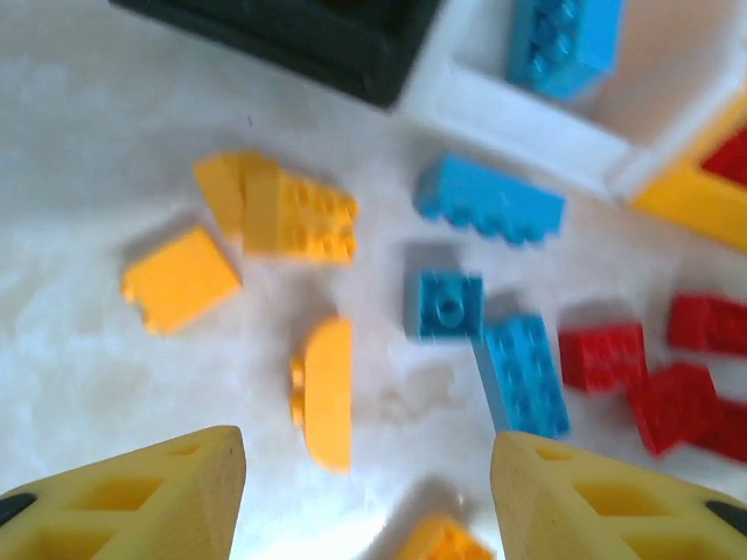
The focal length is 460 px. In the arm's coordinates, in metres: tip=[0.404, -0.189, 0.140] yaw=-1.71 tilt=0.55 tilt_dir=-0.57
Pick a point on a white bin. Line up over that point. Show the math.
White bin: pixel (514, 117)
Going straight down, the gripper lands at: (310, 378)
Offset right in the picture ≈ 0.084 m
Offset up in the picture ≈ 0.110 m
Picture right, in the arm's axes = (cos(yaw), sin(yaw)) = (cos(-1.71), sin(-1.71)) = (-0.139, -0.990)
Picture up, in the arm's axes = (-sin(yaw), cos(yaw)) = (0.990, -0.139)
Move = offset right · picture right + offset up · picture up = 0.084 · (-0.139, -0.990) + 0.110 · (0.990, -0.139) = (0.097, -0.098) m
Target = tip + move = (0.404, -0.189) + (0.097, -0.098) = (0.501, -0.287) m
Distance to move = √(0.097² + (-0.098)²) = 0.138 m
Lined up to begin with (within 0.02 m)? 0.138 ≥ 0.02, so no
